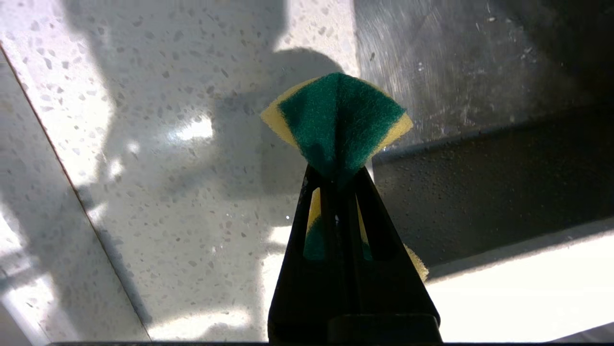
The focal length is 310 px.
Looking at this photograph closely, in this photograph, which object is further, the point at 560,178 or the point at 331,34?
the point at 560,178

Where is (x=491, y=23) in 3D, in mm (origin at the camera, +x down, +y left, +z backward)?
(-190, -229, -389)

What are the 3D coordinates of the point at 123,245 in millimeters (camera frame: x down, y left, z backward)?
(38, 101, -169)

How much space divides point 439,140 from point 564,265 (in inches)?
8.32

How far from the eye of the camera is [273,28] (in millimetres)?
146

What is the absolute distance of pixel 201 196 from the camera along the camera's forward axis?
167 millimetres

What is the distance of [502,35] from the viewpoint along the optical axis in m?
0.40

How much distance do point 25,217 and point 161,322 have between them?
0.10 meters

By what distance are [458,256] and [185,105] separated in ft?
0.73

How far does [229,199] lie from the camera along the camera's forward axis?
6.69 inches

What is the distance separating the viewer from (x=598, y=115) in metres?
0.43

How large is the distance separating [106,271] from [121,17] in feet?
0.41

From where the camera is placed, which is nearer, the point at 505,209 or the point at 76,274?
the point at 76,274

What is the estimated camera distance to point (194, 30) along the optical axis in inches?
5.51

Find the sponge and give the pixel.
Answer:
(336, 115)

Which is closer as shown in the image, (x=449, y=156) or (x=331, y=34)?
(x=331, y=34)

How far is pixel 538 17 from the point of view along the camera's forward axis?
1.300 feet

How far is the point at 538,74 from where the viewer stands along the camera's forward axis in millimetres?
418
